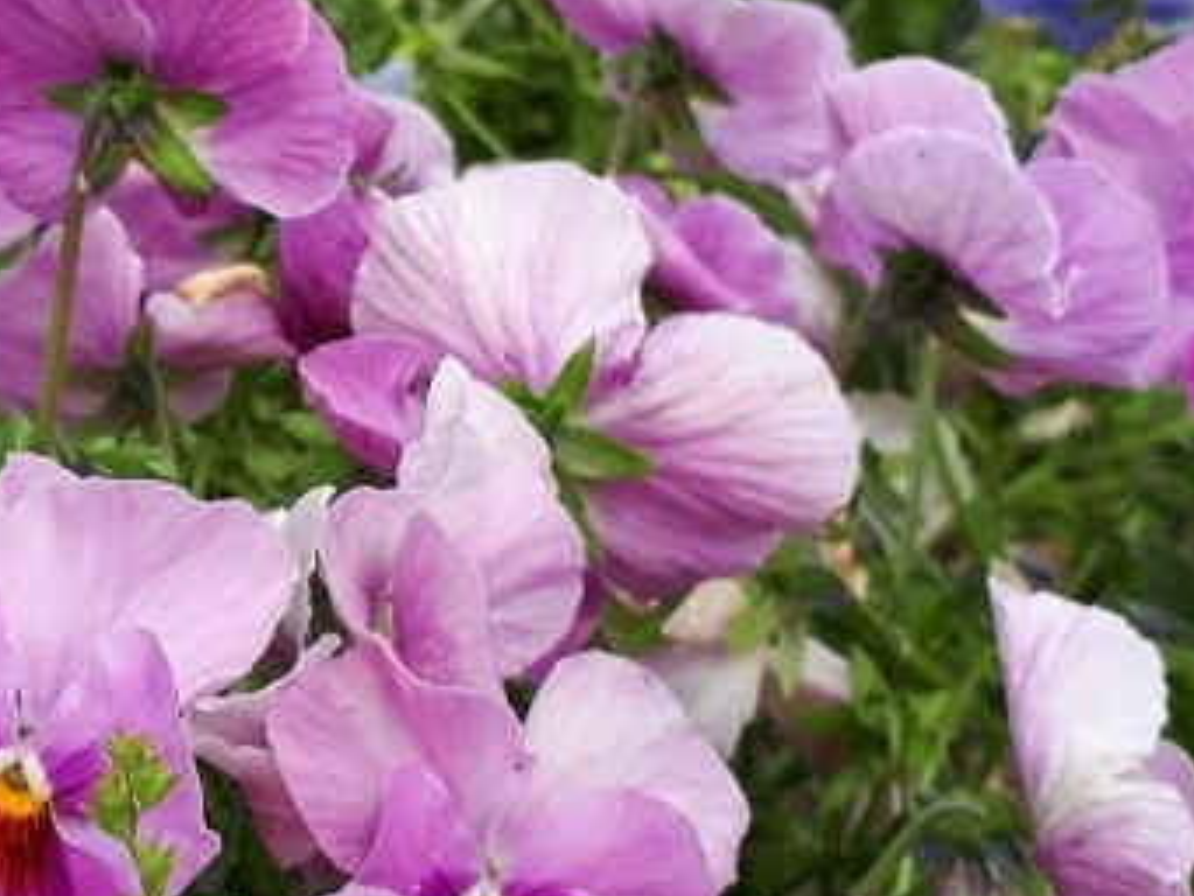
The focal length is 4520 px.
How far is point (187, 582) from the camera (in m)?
0.405
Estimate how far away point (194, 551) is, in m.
0.405
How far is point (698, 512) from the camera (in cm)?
45.5
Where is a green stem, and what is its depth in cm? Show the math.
Location: (61, 302)
Endpoints: (43, 449), (82, 131)
Span in pixels = sqrt((82 - 43)**2 + (449 - 131)**2) = 320 px
Real span ~ 3.3 cm
Depth = focal length * real span / span in pixels = 4520 * 3.3 / 320 = 46.6 cm
